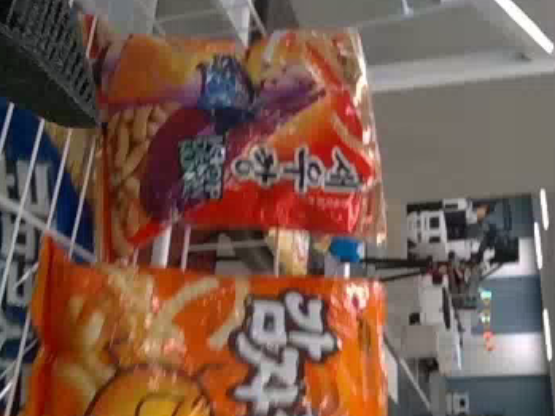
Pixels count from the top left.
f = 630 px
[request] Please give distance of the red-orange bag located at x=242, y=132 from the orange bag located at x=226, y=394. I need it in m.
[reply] roughly 0.170 m
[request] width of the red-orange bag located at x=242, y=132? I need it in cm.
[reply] It's about 13.3 cm across.
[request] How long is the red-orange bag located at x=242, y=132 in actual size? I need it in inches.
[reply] About 7.4 in, I think.
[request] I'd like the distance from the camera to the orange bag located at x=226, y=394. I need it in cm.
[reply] That's 34.9 cm.
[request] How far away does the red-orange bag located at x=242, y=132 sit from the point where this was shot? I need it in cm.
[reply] Somewhere near 40.8 cm.
